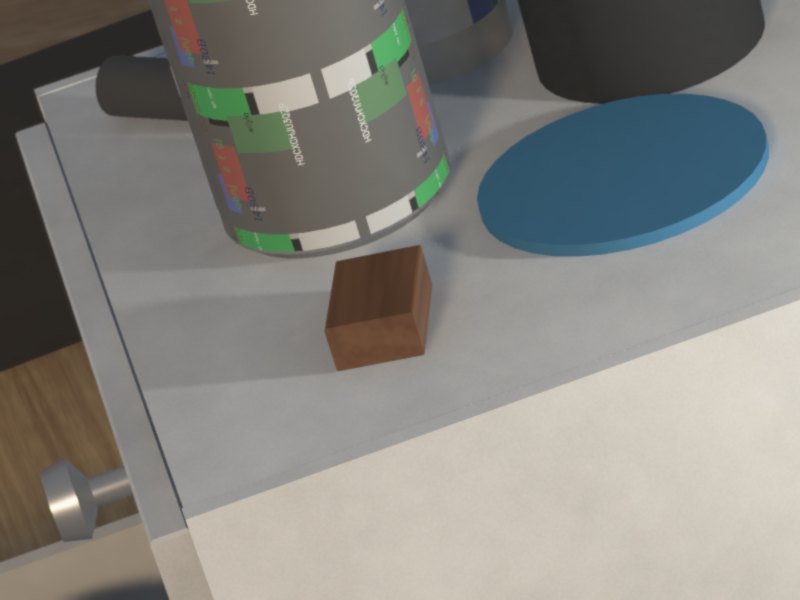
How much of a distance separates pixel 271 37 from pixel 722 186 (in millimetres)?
139

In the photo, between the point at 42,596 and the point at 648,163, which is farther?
the point at 42,596

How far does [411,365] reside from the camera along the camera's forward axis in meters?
0.906

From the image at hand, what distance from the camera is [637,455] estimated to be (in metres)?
0.890

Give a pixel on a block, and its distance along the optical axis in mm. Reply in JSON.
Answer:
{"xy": [379, 308], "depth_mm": 909}

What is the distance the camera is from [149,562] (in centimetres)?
121.3

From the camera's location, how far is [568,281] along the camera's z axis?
92.4cm

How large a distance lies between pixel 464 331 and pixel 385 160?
74mm

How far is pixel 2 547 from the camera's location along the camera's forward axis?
1.436m

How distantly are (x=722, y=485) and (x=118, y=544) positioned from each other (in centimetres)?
36.5

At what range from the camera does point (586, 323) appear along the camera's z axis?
0.901m

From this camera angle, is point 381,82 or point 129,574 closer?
point 381,82

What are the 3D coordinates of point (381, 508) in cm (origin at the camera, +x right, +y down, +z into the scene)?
(-0.5, 5.7, 87.8)

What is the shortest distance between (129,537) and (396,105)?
11.94 inches

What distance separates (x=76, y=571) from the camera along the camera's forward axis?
120.7cm

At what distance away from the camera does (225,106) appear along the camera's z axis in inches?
37.48

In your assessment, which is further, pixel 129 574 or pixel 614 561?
pixel 129 574

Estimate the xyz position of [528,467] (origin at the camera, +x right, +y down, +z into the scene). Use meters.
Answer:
(0.036, 0.046, 0.884)
